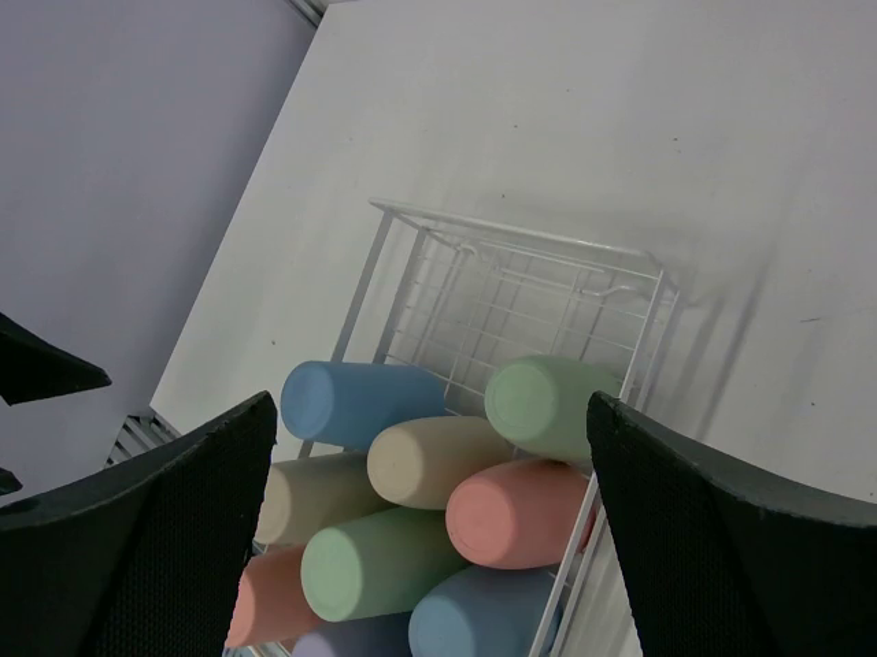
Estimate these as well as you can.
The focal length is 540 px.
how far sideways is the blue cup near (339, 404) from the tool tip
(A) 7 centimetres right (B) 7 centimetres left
(B)
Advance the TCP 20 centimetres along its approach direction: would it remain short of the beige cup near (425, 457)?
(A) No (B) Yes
(A)
